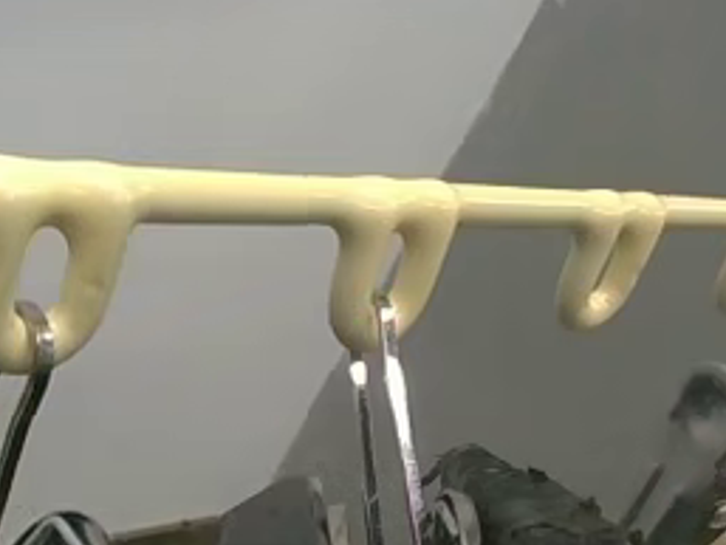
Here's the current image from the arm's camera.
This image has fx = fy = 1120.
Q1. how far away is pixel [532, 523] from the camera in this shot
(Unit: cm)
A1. 8.3

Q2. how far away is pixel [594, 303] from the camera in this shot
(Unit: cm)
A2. 13.0

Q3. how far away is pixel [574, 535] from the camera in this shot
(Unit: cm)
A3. 8.1

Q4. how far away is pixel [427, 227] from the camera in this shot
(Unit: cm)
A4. 10.4

